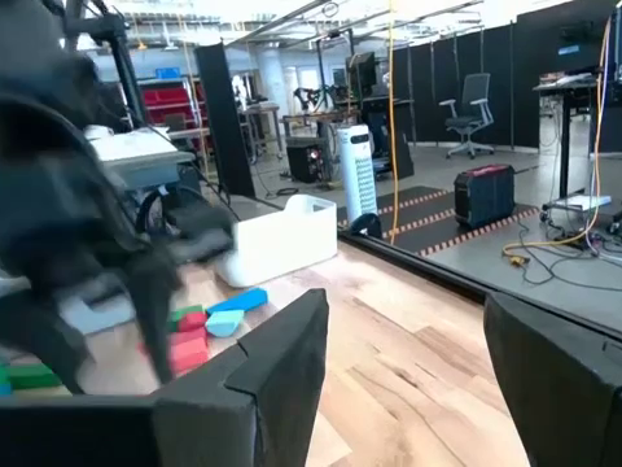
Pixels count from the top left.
The blue block at 223,322 — how far ahead of the fingertips along the approach axis, in centimetres? Format: JSON
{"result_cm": 31.8}

To line the hand up with the blue block at 223,322, how far left or right, and how far up or down, in centimetres? Format: JSON Use signs: + is left and down.
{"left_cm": 17.7, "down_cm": 20.5}

